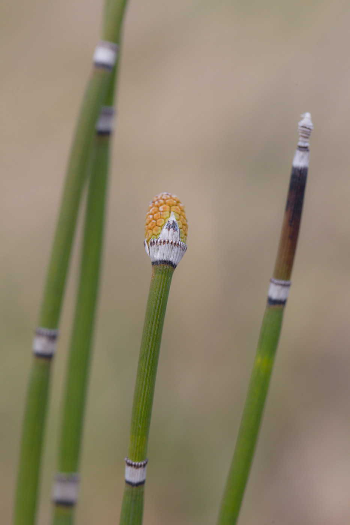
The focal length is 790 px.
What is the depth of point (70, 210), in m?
0.174
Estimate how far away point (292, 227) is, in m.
0.162
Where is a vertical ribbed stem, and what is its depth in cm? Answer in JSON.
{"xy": [86, 316], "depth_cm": 19.2}
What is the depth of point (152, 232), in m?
0.153
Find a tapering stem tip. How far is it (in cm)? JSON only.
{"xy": [305, 129], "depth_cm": 15.9}
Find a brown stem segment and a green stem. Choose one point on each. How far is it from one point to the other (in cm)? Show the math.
Brown stem segment: pixel (293, 204), depth ~ 16.2 cm
Green stem: pixel (57, 279), depth ~ 17.6 cm
Difference in the image plane ~ 5.3 cm
Depth difference = 17.6 - 16.2 = 1.4 cm
Distance = sqrt(difference in the image plane**2 + depth difference**2) = sqrt(5.3**2 + 1.4**2) = 5.5 cm
